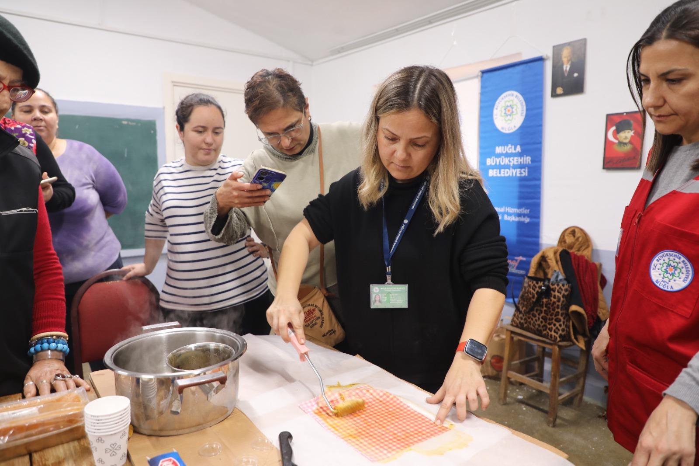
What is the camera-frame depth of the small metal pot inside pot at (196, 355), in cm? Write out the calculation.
Edge pixels: (166, 363), (233, 349)
Actual size across the view ≈ 17.9 cm
Size in the image = √((233 - 166)² + (363 - 349)²) = 68 px
Focal length ≈ 450 px
Depth = focal length · actual size / size in the image = 450 · 17.9 / 68 = 118.5 cm
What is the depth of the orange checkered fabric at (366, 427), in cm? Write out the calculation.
Edge pixels: (302, 405), (447, 430)
Actual size across the view ≈ 34.4 cm
Size in the image = √((447 - 302)² + (430 - 405)²) = 147 px
Depth = focal length · actual size / size in the image = 450 · 34.4 / 147 = 105.3 cm
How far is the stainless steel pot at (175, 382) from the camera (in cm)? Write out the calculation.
Edge pixels: (104, 355), (243, 354)
Actual size across the view ≈ 30.1 cm
Size in the image = √((243 - 104)² + (355 - 354)²) = 139 px
Depth = focal length · actual size / size in the image = 450 · 30.1 / 139 = 97.4 cm
